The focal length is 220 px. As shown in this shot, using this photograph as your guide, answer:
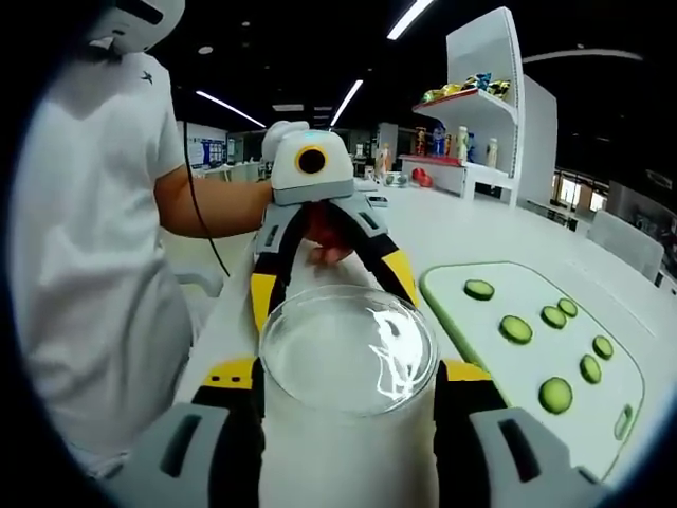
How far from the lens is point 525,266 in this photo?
258mm

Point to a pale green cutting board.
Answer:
(529, 365)

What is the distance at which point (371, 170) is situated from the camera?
45.18 inches

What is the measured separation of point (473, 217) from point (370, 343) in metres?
0.533

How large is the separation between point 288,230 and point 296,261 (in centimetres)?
8.4

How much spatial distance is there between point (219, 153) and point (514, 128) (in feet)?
23.142

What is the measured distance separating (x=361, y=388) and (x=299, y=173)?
169mm

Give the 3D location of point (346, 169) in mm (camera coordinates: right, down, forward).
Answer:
(-3, -76, 189)

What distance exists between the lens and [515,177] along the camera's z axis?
84.5 cm

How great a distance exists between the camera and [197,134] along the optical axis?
14.365 ft

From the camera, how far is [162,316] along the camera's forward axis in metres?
0.169

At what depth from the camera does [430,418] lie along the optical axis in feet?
0.304

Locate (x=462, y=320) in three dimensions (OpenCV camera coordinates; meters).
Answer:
(0.092, 0.053, 0.161)

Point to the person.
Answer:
(95, 233)

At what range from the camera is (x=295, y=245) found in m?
0.204

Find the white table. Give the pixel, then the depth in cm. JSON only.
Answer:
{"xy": [498, 228], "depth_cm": 45.5}

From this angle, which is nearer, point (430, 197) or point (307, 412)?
point (307, 412)

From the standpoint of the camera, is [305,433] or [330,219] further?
[330,219]

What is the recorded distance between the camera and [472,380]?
0.077 meters

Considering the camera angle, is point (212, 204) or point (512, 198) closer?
point (212, 204)

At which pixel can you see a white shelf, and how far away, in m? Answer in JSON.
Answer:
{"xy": [481, 106], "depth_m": 0.776}

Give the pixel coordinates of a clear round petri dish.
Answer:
(349, 347)
